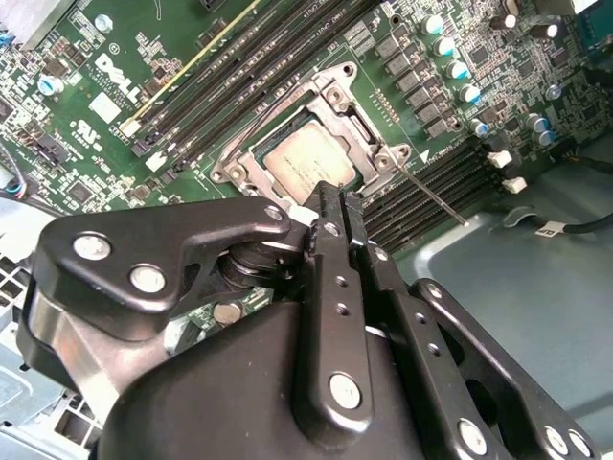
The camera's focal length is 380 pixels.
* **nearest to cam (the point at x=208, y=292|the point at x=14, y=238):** the point at x=208, y=292
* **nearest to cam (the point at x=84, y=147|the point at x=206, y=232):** the point at x=206, y=232
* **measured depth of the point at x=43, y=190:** 9.0 inches
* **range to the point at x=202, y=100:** 7.9 inches
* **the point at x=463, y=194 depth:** 9.1 inches
